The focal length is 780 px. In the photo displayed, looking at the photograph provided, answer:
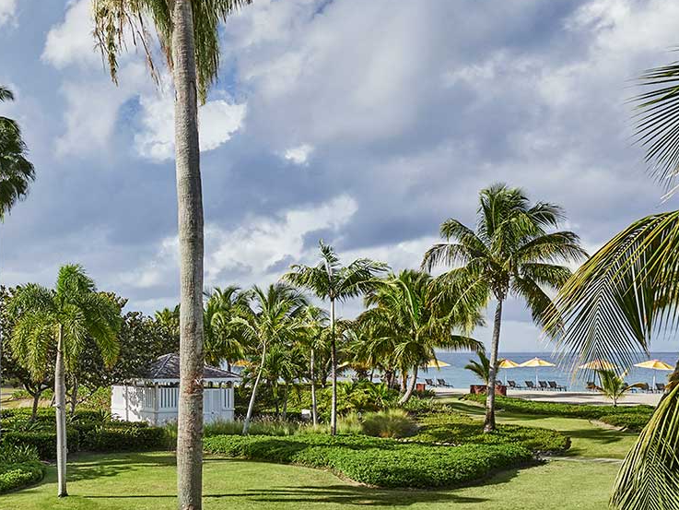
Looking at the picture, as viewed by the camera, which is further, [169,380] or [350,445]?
[169,380]

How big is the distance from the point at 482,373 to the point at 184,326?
152 ft

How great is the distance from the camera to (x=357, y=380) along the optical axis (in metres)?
52.6

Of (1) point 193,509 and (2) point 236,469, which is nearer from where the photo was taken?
(1) point 193,509

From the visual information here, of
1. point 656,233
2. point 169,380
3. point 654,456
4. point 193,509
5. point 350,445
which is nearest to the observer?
point 656,233

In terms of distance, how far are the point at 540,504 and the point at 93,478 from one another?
12.0m

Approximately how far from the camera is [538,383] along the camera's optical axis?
264ft

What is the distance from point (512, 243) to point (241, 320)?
1560 cm

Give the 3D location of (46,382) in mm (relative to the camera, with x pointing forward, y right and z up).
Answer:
(36602, -14094, -6121)

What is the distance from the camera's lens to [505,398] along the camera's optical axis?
5027 centimetres

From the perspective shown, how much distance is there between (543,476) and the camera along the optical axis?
2230 cm

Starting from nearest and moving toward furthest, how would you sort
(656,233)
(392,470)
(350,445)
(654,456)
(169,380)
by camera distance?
(656,233) < (654,456) < (392,470) < (350,445) < (169,380)

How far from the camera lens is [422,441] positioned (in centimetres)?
2886

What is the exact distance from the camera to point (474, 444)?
2607 cm

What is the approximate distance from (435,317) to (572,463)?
16.7 meters

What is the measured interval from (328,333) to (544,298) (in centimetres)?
1001

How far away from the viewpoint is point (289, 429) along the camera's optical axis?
33.9 meters

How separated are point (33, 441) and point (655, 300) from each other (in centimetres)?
2588

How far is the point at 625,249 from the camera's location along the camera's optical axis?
539 centimetres

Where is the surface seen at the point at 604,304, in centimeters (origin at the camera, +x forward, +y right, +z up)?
(529, 169, -31)

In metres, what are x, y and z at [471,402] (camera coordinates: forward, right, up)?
(49.82, 7.92, -9.03)

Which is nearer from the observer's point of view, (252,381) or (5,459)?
(5,459)

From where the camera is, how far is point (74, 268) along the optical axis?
19666mm
